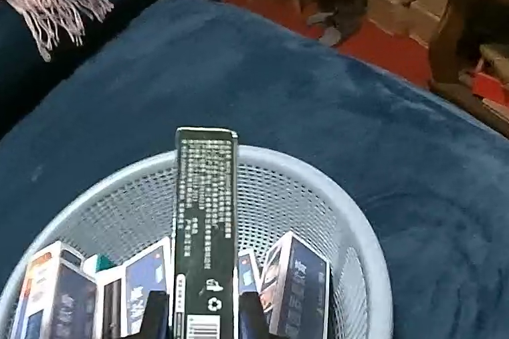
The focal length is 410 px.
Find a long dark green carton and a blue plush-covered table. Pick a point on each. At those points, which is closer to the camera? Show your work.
Long dark green carton: pixel (205, 265), depth: about 11.8 cm
Blue plush-covered table: pixel (473, 184), depth: about 27.2 cm
Depths: 11.8 < 27.2
Closer to the camera: long dark green carton
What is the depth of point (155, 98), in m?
0.512
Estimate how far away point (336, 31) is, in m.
1.385
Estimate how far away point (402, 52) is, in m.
1.206
